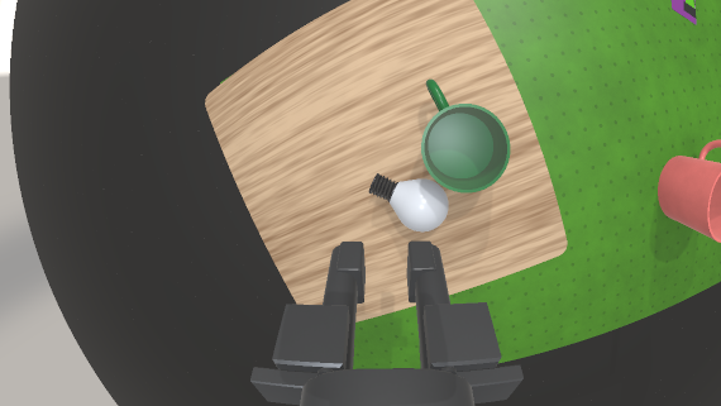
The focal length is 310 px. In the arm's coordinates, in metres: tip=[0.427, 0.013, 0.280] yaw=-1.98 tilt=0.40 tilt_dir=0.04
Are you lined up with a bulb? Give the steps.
Bulb: at (414, 201)
Where the gripper would land: (417, 190)
Gap right in the image ~ -0.003 m
Gap up in the image ~ -0.011 m
Image right, in the arm's axes = (cos(yaw), sin(yaw)) = (cos(-1.98), sin(-1.98)) = (-0.398, -0.917)
Image up, in the arm's axes = (-sin(yaw), cos(yaw)) = (0.917, -0.398)
Move = gap right * image right + gap up * image up = -0.003 * (-0.398, -0.917) + (-0.011) * (0.917, -0.398) = (-0.009, 0.007) m
Goal = tip + move = (0.427, 0.013) + (-0.009, 0.007) = (0.418, 0.020) m
Length of the move = sqrt((-0.009)**2 + 0.007**2) = 0.011 m
Lined up (within 0.02 m)? 0.011 < 0.02, so yes
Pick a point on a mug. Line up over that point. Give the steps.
Mug: at (463, 144)
Where the gripper would land: (417, 190)
Gap right in the image ~ 0.050 m
Gap up in the image ~ 0.048 m
Image right, in the arm's axes = (cos(yaw), sin(yaw)) = (cos(-1.98), sin(-1.98)) = (-0.398, -0.917)
Image up, in the arm's axes = (-sin(yaw), cos(yaw)) = (0.917, -0.398)
Move = gap right * image right + gap up * image up = 0.050 * (-0.398, -0.917) + 0.048 * (0.917, -0.398) = (0.024, -0.065) m
Goal = tip + move = (0.427, 0.013) + (0.024, -0.065) = (0.451, -0.052) m
Length of the move = sqrt(0.024**2 + (-0.065)**2) = 0.069 m
Lined up already (within 0.02 m)? 0.069 >= 0.02, so no
